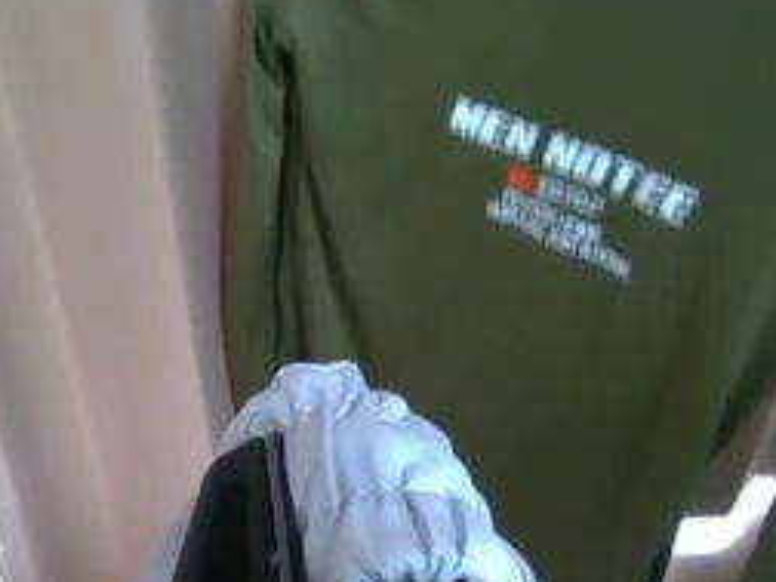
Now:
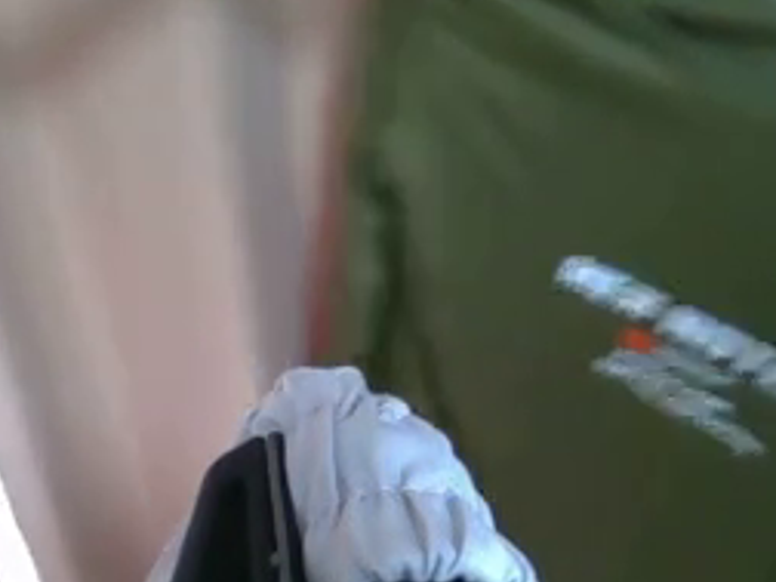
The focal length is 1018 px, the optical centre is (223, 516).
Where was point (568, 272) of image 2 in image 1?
[458, 117]
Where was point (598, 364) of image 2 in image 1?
[490, 209]
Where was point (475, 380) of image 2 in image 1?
[379, 242]
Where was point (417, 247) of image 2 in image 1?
[323, 111]
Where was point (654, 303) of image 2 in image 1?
[535, 136]
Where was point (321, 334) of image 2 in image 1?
[230, 206]
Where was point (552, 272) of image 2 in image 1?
[445, 119]
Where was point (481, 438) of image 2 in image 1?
[387, 304]
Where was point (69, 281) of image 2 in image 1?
out of view
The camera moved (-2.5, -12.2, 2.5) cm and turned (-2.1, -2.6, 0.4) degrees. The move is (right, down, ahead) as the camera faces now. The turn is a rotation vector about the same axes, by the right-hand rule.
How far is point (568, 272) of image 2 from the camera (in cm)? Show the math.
Match in image 1: (458, 117)
Lens distortion: small
Corrected for the turn = (458, 117) rotated by (2.1, 2.6, -0.4) degrees = (508, 66)
Disparity in y = 66 - 272 = -206 px
Pixels from centre = 66 - 516 = -450 px
Depth = (focal length * move down - pixels from centre * move ahead) / disparity = (1018 * (-12.2) - (-450) * 2.5) / (-206) = (-12419.6 - (-1125)) / (-206) = -11294.6 / (-206) = 54.8 cm
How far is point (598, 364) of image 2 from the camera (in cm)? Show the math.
Match in image 1: (490, 209)
Lens distortion: small
Corrected for the turn = (490, 209) rotated by (2.1, 2.6, -0.4) degrees = (541, 161)
Disparity in y = 161 - 364 = -203 px
Pixels from centre = 161 - 516 = -355 px
Depth = (focal length * move down - pixels from centre * move ahead) / disparity = (1018 * (-12.2) - (-355) * 2.5) / (-203) = (-12419.6 - (-887.5)) / (-203) = -11532.1 / (-203) = 56.8 cm
